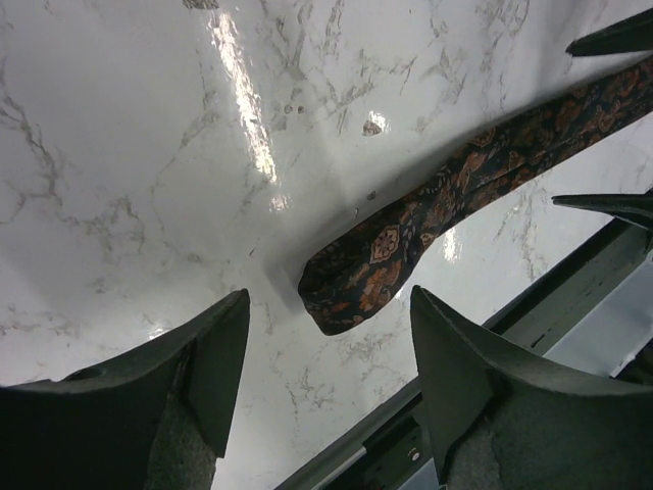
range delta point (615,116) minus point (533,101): 47 mm.
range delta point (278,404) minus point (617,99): -47 mm.
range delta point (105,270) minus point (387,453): -193 mm.
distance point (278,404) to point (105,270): 134 mm.
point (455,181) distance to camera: 210 mm.
